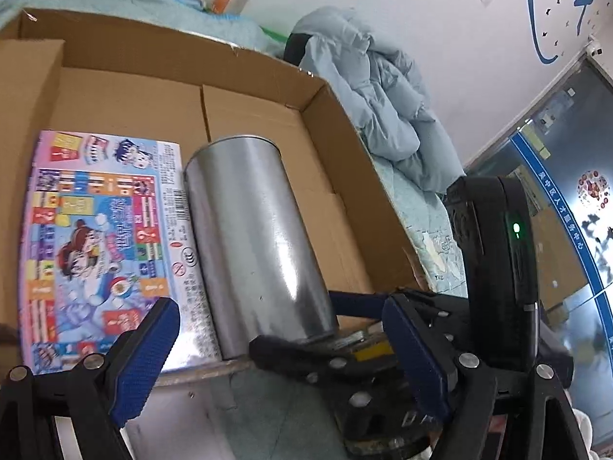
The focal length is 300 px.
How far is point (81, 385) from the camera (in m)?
0.058
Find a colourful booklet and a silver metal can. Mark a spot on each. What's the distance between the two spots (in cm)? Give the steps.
Colourful booklet: pixel (109, 238), depth ~ 16.6 cm
Silver metal can: pixel (265, 286), depth ~ 17.3 cm
Difference across the image ~ 10.3 cm
Depth difference = 17.3 - 16.6 = 0.7 cm
Straight-line distance = sqrt(difference across the image**2 + depth difference**2) = sqrt(10.3**2 + 0.7**2) = 10.3 cm
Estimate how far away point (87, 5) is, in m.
0.352
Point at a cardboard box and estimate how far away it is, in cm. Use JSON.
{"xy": [55, 70], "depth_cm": 18.4}
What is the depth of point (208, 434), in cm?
15.0
